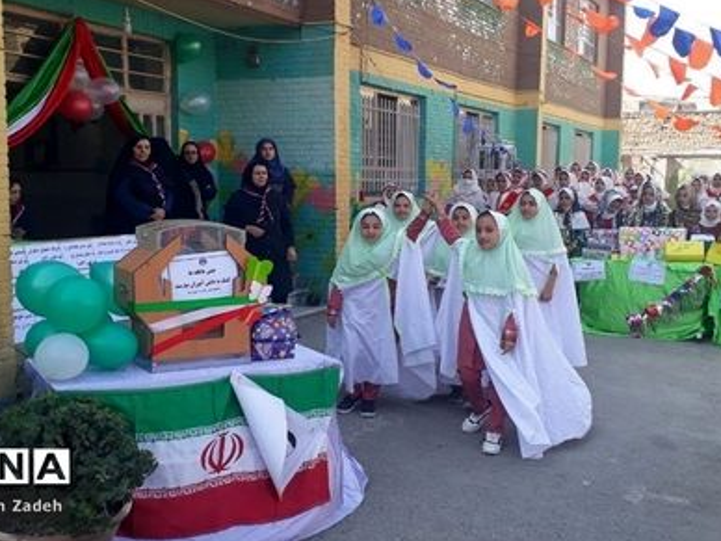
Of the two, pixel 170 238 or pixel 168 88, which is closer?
pixel 170 238

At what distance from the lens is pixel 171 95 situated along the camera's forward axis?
894 centimetres

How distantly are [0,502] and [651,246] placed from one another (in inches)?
296

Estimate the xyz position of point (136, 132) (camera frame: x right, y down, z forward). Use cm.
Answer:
(-218, -134, 791)

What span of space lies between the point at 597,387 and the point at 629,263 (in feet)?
8.62

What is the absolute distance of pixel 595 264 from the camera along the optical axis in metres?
9.17

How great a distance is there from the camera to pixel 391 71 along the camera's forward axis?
1065 cm

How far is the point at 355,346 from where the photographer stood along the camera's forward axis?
5.86 meters

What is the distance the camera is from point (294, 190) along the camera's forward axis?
9373 mm

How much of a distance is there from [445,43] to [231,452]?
974 centimetres

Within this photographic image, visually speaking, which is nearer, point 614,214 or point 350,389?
point 350,389

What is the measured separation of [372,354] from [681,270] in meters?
4.35

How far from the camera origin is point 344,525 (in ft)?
13.4

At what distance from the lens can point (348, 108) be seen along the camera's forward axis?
9416 millimetres

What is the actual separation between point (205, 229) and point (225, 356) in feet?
2.05

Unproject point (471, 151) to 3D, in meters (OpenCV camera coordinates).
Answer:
(1.84, -1.98, 13.45)

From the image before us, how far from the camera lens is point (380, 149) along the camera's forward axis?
426 inches

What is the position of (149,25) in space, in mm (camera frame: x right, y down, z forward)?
(-2209, -2571, 8479)

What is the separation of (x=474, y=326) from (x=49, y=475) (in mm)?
2903

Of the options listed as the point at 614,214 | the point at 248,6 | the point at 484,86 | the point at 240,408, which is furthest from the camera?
the point at 484,86

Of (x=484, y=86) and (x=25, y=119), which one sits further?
(x=484, y=86)

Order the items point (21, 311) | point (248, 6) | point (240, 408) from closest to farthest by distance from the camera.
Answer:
point (240, 408), point (21, 311), point (248, 6)

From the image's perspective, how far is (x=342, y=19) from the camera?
9.10 m
